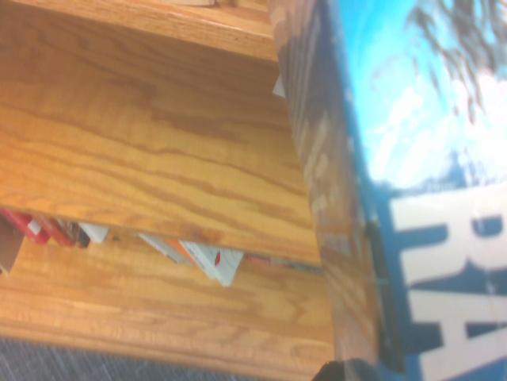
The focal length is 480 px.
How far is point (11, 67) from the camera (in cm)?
63.5
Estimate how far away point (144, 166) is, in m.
0.610
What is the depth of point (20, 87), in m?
0.625
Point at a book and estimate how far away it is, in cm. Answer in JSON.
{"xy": [24, 221], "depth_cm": 82.8}
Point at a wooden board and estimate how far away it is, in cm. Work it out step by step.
Position in the image: (115, 297)
Edges: (159, 360), (174, 264)
Size in pixels = √((174 - 159)² + (360 - 264)²) = 97 px
Actual size ≈ 17.5 cm
Distance from the camera = focal length · actual size / size in pixels = 480 · 17.5 / 97 = 86.6 cm
